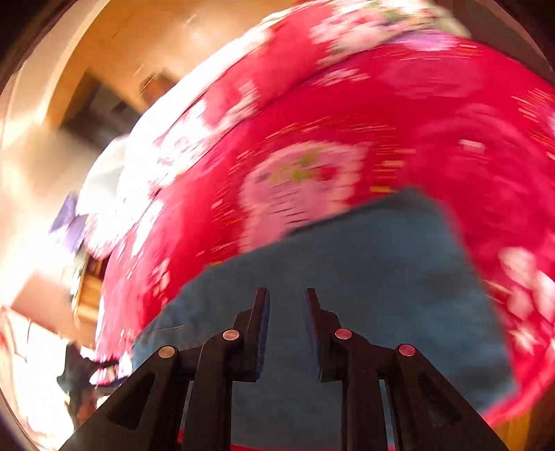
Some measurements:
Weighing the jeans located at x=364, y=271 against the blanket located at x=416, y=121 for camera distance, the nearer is the jeans.
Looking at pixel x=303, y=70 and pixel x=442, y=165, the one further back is pixel x=303, y=70.
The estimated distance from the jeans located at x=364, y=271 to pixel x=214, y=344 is fourteen centimetres.
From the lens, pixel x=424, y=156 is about twenty-one centimetres away.
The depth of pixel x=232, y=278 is twenty-four centimetres.
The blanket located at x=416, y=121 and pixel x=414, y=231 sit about nineteen centimetres from each other.
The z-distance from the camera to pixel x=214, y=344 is eight centimetres.
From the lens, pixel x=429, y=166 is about twenty centimetres away.
